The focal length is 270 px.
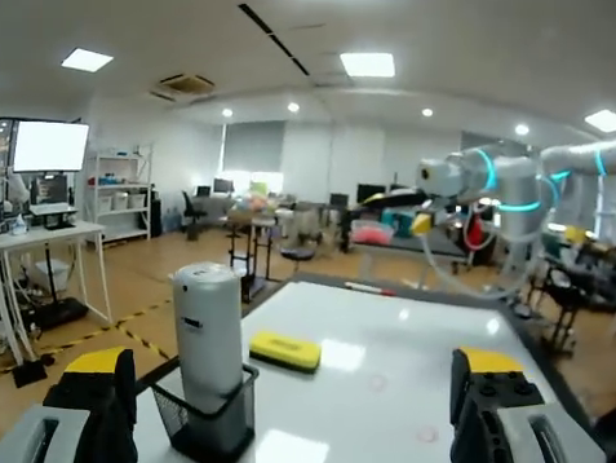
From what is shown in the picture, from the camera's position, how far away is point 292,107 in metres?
4.489

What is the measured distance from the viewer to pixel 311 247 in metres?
3.989

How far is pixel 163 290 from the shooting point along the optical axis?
2345 millimetres

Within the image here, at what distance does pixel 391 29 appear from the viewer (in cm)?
199.5

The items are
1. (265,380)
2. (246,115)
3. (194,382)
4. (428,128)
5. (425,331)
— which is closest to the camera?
(194,382)

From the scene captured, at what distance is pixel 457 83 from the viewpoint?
9.298ft

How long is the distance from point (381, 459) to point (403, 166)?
15.648 ft

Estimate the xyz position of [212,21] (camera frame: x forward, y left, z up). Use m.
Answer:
(1.925, 0.885, 2.015)

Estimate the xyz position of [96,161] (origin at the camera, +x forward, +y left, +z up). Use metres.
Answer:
(3.216, 3.275, 1.116)

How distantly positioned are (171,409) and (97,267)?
3.412m

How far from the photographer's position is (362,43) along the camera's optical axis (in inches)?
93.52

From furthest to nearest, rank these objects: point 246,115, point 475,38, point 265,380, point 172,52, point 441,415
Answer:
point 246,115 → point 172,52 → point 475,38 → point 265,380 → point 441,415

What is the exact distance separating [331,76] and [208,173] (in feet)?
11.329

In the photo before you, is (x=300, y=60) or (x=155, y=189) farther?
(x=155, y=189)

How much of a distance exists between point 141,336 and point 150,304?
0.539 meters

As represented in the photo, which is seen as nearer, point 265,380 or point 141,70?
point 265,380

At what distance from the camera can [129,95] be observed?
351.3cm

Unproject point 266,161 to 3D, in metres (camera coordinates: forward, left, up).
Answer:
(5.215, 0.804, 1.385)

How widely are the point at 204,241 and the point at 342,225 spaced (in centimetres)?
242.5

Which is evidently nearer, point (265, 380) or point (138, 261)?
point (265, 380)

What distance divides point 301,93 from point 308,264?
2591 mm

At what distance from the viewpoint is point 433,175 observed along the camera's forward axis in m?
0.481

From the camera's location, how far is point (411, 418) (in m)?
0.267
